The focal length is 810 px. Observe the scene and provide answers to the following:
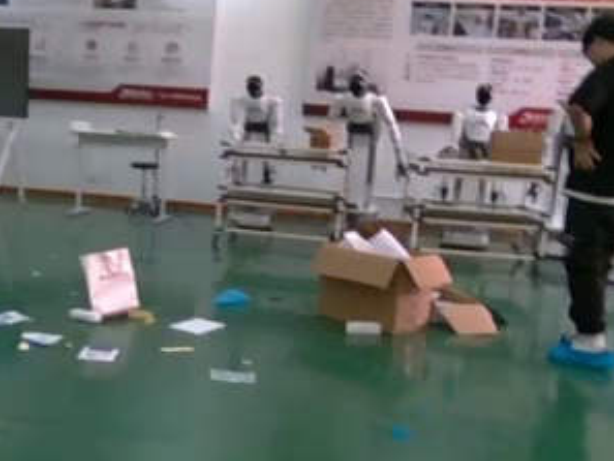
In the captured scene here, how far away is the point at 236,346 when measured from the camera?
164.78 inches

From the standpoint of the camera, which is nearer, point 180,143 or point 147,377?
point 147,377

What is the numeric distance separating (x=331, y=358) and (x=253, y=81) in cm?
373.4

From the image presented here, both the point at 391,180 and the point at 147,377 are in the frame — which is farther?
the point at 391,180

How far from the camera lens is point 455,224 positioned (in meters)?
7.22

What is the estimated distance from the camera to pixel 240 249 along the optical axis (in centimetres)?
666.6

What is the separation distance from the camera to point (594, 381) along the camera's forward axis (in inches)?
170.14

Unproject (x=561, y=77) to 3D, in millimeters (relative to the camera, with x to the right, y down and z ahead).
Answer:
(2172, -1313, 7462)

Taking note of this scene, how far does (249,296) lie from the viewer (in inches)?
204.92

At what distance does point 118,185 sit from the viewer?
7719 mm

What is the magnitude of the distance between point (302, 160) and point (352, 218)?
64.8 centimetres

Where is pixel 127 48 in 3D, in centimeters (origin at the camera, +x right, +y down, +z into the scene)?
(-168.9, -169.9, 754.9)

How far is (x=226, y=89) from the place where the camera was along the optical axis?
757.7cm

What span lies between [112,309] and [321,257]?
1188mm

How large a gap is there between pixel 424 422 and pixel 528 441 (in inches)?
16.26

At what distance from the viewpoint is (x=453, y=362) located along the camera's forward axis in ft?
14.37

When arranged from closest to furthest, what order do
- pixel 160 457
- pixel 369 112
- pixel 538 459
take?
1. pixel 160 457
2. pixel 538 459
3. pixel 369 112

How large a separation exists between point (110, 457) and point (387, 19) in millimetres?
5624

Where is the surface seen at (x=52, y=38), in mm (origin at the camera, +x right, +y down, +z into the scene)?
(-2414, -1827, 7568)

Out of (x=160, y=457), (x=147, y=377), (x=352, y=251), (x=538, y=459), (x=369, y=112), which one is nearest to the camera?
(x=160, y=457)

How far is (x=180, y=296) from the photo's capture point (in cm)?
499.2

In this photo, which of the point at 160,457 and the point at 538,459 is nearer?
the point at 160,457

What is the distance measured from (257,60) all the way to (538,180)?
2.67m
